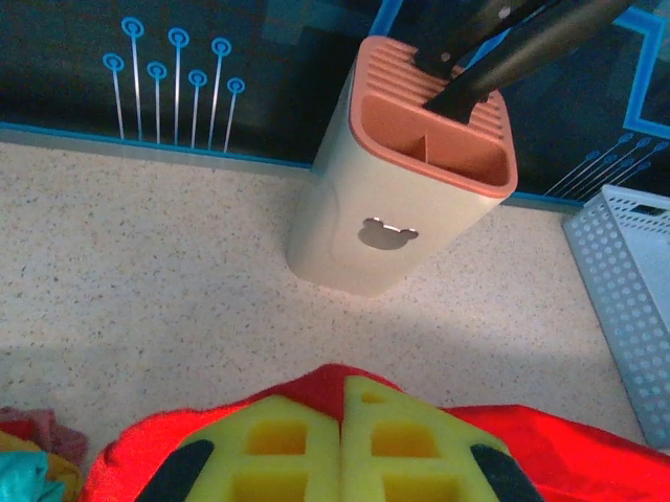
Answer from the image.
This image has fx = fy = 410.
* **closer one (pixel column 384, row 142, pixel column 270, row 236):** pixel column 384, row 142
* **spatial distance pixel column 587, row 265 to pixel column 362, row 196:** 43 cm
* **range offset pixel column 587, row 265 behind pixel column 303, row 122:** 10 cm
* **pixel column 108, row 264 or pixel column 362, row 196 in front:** pixel column 362, row 196
